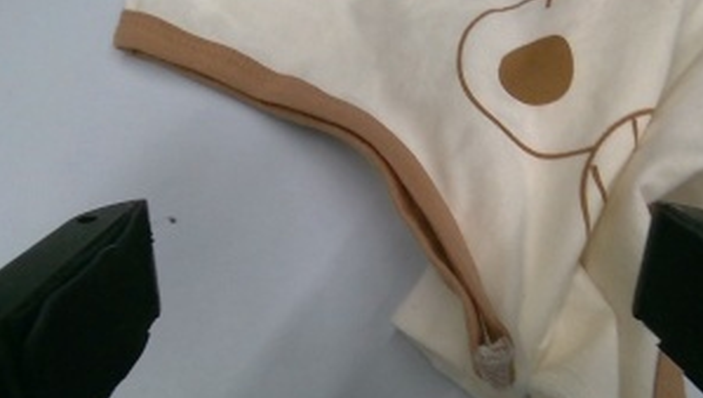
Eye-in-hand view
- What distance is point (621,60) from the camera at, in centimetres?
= 14.8
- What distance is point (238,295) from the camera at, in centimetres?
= 13.8
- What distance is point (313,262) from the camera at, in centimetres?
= 14.2
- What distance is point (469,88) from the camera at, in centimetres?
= 15.7
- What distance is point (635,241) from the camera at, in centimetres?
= 11.6
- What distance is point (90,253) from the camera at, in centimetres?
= 7.4
